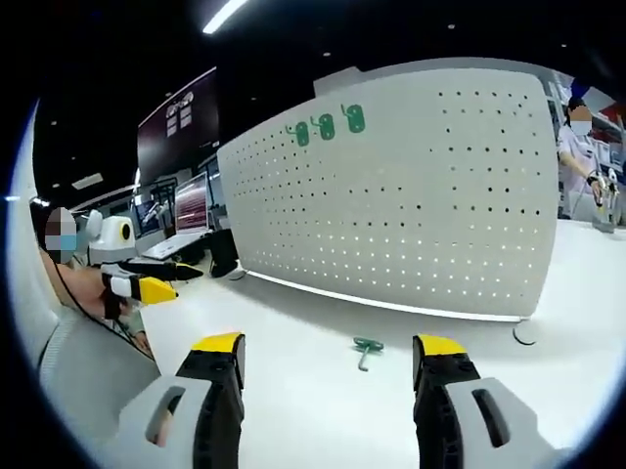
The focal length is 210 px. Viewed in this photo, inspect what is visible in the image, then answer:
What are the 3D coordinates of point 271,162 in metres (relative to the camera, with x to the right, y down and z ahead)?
(-0.107, -0.157, 0.385)

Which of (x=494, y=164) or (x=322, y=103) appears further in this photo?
(x=322, y=103)

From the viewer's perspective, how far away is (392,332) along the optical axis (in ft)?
0.930

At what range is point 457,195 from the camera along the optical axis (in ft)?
0.743

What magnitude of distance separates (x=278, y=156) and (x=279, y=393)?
39.2cm

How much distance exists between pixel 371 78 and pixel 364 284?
3.101m

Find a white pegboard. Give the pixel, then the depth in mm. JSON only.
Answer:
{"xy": [421, 195], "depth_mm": 255}

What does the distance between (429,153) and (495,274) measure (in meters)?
0.195

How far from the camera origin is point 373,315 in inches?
13.11

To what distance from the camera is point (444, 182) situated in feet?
0.756

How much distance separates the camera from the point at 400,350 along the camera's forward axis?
24.6 centimetres

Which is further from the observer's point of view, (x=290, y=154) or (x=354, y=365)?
(x=290, y=154)

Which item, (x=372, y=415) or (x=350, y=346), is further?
(x=350, y=346)

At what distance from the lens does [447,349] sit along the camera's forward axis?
0.247 feet

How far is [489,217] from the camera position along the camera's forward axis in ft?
0.682

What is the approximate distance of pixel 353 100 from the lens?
0.254m

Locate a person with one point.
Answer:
(579,147)

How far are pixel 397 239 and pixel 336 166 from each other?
0.147 metres

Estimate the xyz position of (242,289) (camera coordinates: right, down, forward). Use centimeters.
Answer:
(-21.1, 12.5, 48.8)
